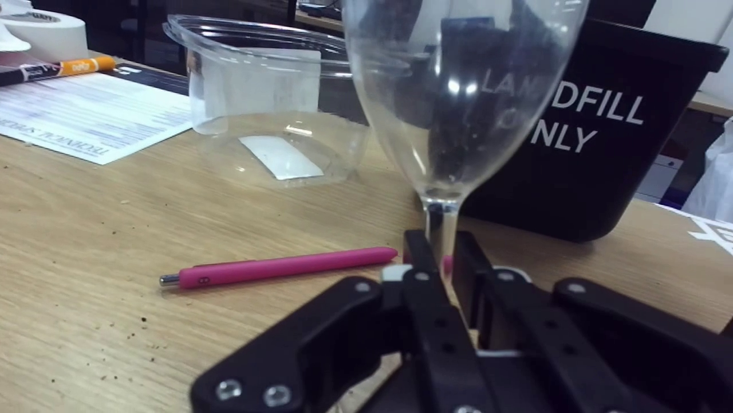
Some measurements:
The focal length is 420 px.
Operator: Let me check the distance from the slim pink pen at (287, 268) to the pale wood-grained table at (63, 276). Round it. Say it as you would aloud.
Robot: twelve centimetres
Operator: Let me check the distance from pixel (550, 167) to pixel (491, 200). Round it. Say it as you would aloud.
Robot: five centimetres
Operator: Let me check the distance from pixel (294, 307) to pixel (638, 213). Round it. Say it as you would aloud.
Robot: forty-one centimetres
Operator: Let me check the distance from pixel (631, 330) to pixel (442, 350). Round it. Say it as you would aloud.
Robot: five centimetres
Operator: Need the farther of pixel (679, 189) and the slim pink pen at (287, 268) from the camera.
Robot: pixel (679, 189)
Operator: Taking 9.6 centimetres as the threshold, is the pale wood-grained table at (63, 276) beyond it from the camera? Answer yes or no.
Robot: yes
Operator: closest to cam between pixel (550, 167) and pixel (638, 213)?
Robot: pixel (550, 167)
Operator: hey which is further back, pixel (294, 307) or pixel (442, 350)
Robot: pixel (294, 307)
